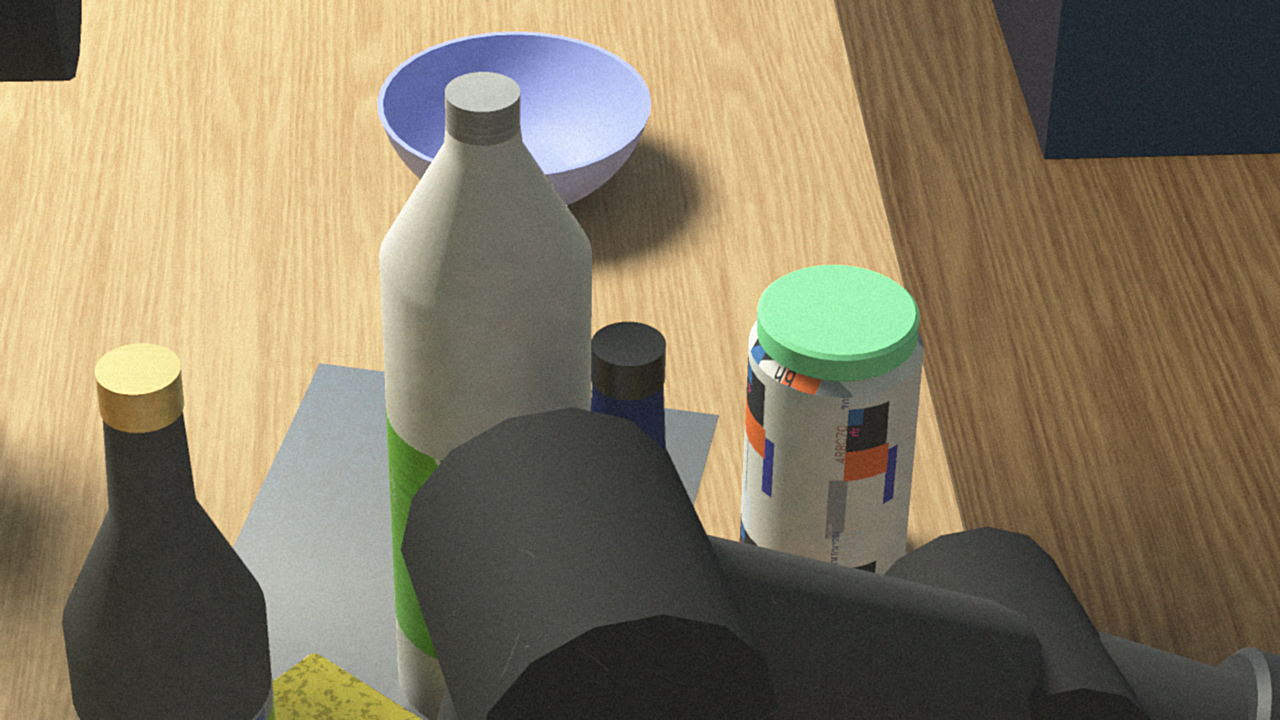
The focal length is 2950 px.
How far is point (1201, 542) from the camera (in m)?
2.909
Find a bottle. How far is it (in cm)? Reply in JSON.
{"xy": [161, 572], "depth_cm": 106.9}
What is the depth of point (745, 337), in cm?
156.9
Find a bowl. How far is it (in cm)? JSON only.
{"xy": [556, 101], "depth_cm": 171.8}
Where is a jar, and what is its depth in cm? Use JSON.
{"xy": [832, 417], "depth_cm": 132.1}
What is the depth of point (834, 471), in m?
1.340
